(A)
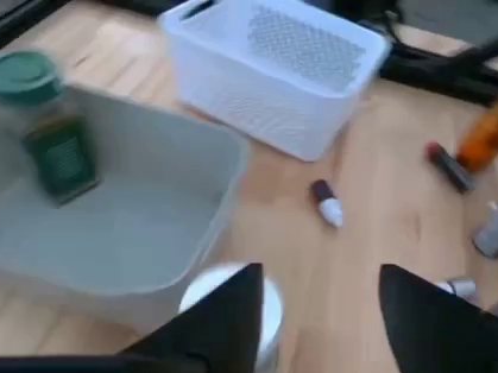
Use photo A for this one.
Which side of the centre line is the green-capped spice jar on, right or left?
Left
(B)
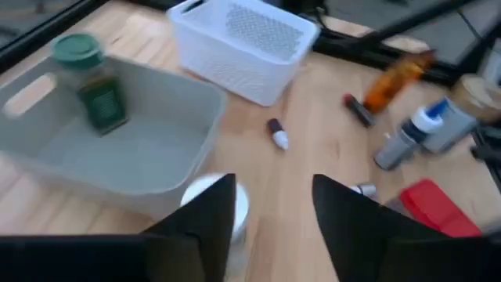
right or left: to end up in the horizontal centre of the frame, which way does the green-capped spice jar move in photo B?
Right
